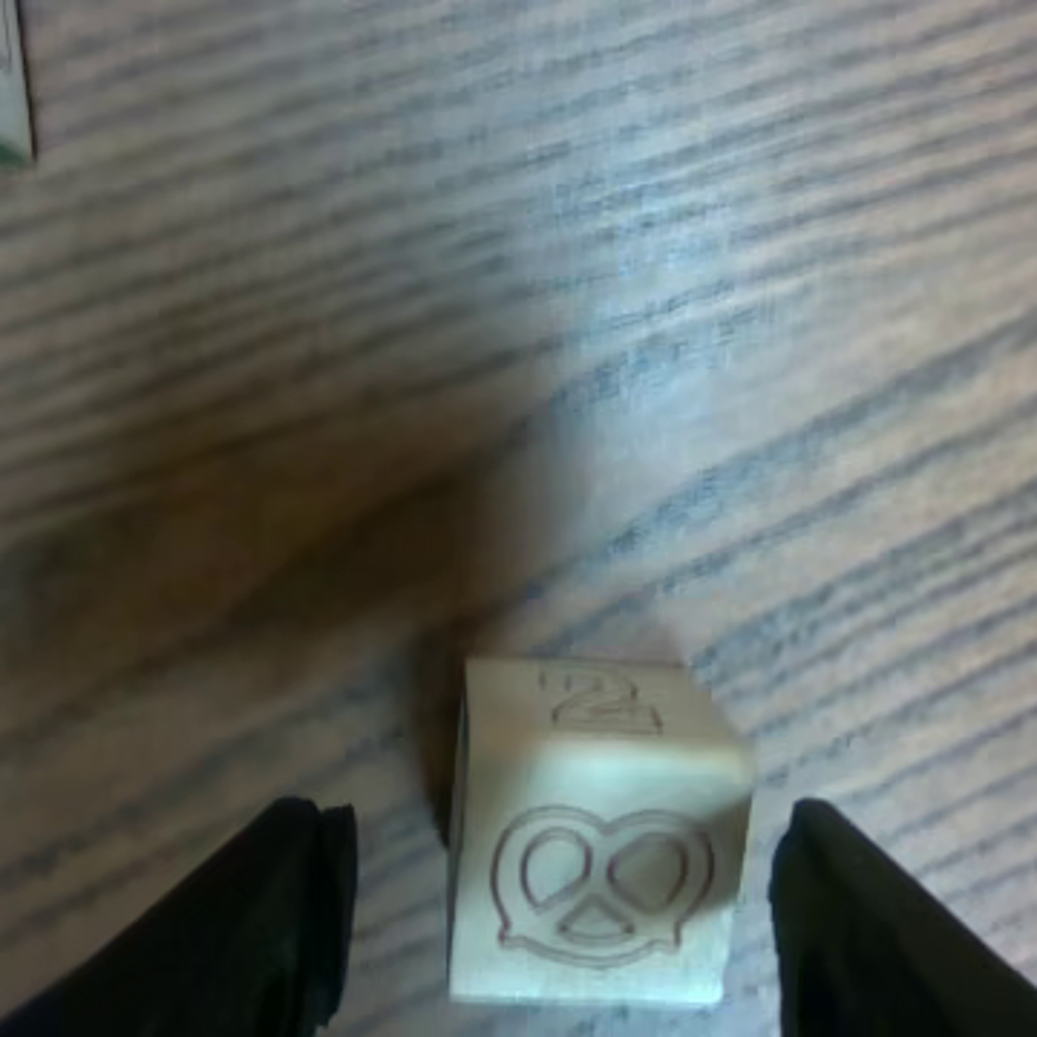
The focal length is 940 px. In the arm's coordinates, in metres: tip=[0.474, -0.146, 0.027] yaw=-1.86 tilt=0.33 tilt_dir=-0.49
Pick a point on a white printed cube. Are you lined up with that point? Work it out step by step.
White printed cube: pixel (606, 767)
Going straight down, the gripper lands at: (520, 846)
Offset right in the picture ≈ 0.009 m
Offset up in the picture ≈ 0.008 m
Picture right, in the arm's axes = (cos(yaw), sin(yaw)) = (cos(-1.86), sin(-1.86)) = (-0.285, -0.958)
Picture up, in the arm's axes = (-sin(yaw), cos(yaw)) = (0.958, -0.285)
Move = offset right * picture right + offset up * picture up = 0.009 * (-0.285, -0.958) + 0.008 * (0.958, -0.285) = (0.005, -0.011) m
New position = tip + move = (0.474, -0.146) + (0.005, -0.011) = (0.479, -0.157) m
Distance to move = sqrt(0.005^2 + (-0.011)^2) = 0.012 m
Lined up (within 0.02 m)? 0.012 < 0.02, so yes
